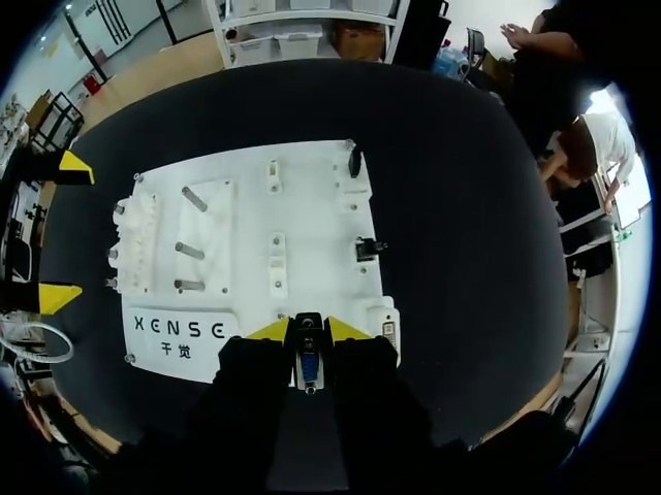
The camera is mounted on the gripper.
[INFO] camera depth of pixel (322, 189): 0.216 m
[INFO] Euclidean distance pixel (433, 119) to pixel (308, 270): 0.287 m
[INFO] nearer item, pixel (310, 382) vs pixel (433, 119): pixel (310, 382)
